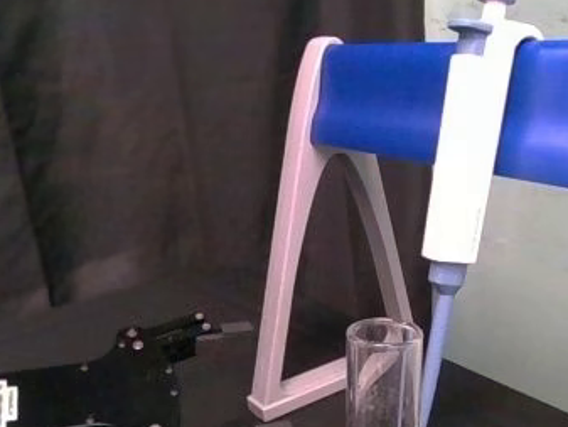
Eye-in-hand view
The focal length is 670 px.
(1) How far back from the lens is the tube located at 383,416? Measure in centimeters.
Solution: 13.6 cm or so.
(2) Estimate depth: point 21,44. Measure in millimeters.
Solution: That's 679 mm.
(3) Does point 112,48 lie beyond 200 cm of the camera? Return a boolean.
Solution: False
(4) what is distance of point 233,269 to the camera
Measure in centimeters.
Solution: 82.7 cm, roughly.
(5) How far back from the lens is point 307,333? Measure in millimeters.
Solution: Maybe 653 mm.
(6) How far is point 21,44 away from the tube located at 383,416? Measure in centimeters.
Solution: It's about 64.3 cm.
